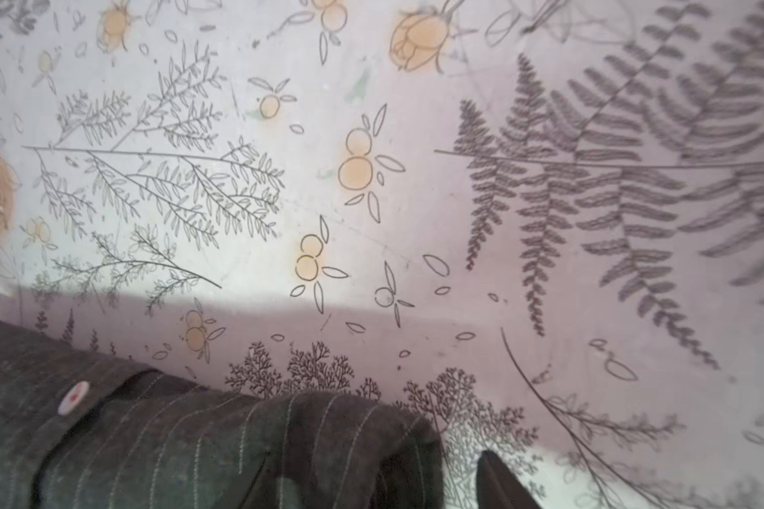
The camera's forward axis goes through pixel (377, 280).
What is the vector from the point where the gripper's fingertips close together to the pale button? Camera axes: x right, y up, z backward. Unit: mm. (-105, 11, -25)
